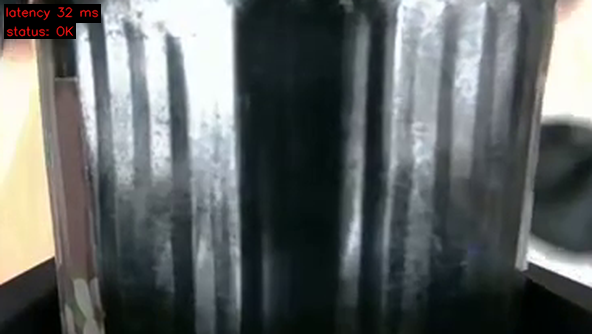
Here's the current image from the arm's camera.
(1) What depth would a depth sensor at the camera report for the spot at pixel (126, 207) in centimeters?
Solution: 6.5
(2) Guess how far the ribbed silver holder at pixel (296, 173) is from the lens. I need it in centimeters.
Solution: 6.3
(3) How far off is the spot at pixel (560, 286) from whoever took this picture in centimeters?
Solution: 8.8
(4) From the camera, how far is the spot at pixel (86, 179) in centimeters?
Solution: 6.7
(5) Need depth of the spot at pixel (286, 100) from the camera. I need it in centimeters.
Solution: 6.1
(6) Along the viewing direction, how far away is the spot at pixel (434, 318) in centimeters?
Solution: 7.1
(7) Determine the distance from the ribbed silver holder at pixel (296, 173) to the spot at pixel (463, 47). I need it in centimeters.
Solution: 2.5
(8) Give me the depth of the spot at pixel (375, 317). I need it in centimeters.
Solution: 6.8
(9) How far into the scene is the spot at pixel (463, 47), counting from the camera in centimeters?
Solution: 6.5
